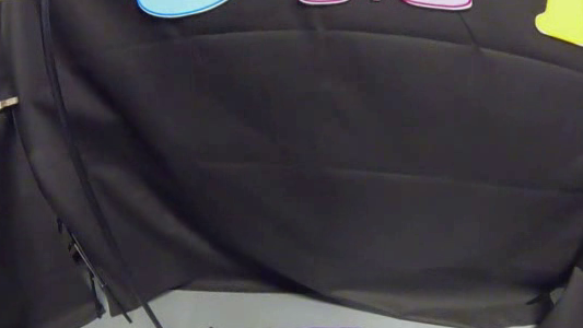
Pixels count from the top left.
Which sits closer to the camera, pixel (567, 61) or pixel (316, 274), in this frame?
Pixel (567, 61)
Which sits closer to the camera, pixel (509, 175) or pixel (445, 299), in this frame?
Pixel (509, 175)
Which sits closer to the camera, pixel (233, 300) or pixel (275, 13), in this frame?
Pixel (275, 13)
